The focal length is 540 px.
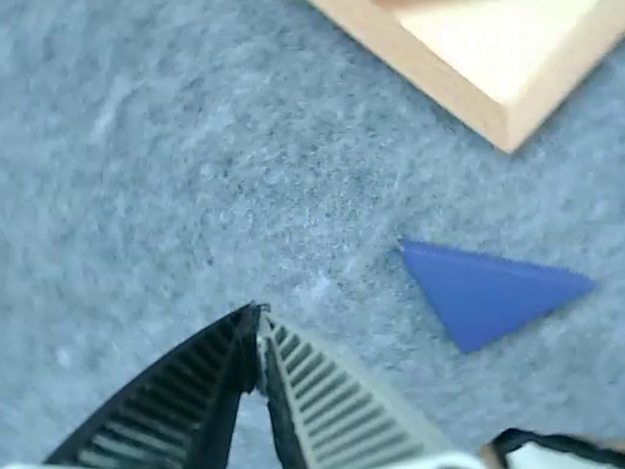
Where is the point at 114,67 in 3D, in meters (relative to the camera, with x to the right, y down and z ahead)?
(-0.058, -0.048, 0.154)

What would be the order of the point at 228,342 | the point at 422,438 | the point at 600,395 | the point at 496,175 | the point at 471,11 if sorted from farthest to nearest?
the point at 600,395 → the point at 496,175 → the point at 471,11 → the point at 228,342 → the point at 422,438

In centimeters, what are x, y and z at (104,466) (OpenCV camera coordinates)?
(-3.0, 3.4, 7.8)

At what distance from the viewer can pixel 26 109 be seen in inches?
6.24

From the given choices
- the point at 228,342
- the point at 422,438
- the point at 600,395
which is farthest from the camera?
the point at 600,395

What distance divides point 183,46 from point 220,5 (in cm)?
1.5

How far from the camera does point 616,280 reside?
18.4cm

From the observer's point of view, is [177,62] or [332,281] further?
[332,281]

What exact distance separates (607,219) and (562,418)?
78 mm

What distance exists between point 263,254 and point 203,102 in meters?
0.052

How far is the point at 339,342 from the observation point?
7.53 inches

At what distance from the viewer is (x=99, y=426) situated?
85mm

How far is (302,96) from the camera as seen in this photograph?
158mm

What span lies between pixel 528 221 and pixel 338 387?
0.105 metres

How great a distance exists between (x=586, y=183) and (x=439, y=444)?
11.8 centimetres

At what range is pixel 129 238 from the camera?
175 mm

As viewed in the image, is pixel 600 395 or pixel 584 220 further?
pixel 600 395

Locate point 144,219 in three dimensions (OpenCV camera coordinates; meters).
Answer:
(-0.055, -0.005, 0.173)

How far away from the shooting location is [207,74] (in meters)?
0.155

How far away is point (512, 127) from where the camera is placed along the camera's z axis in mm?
154

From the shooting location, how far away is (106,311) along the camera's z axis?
0.187 m

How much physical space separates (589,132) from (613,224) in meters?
0.033

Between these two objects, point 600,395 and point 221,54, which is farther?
point 600,395
